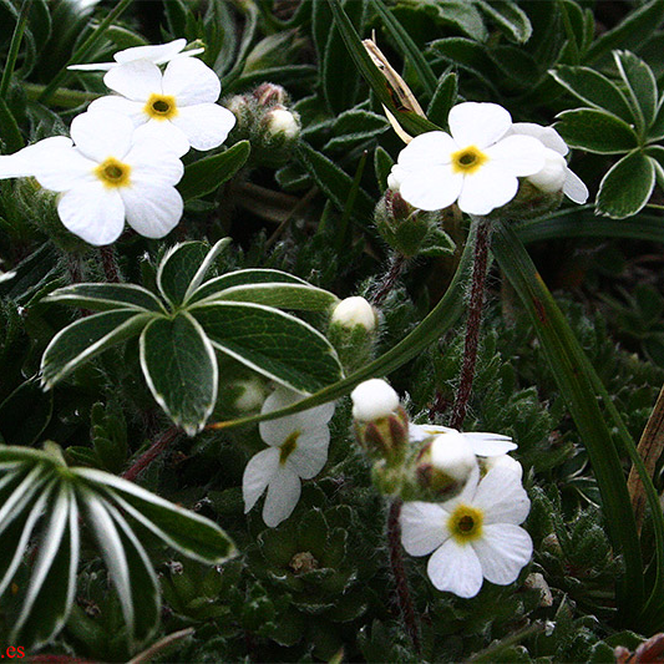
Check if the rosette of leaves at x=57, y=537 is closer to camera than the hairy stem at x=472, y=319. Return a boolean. True
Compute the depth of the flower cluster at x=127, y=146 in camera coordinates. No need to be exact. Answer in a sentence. The camera sees the flower cluster at x=127, y=146 at a depth of 0.10m.
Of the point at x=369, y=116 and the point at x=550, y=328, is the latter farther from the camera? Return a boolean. False
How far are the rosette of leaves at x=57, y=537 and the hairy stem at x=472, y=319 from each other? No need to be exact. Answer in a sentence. The distance separating the rosette of leaves at x=57, y=537 and the hairy stem at x=472, y=319 is roughly 0.04m.
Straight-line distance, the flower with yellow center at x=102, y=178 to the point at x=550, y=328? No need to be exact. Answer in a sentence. The flower with yellow center at x=102, y=178 and the point at x=550, y=328 sit about 0.04m from each other.
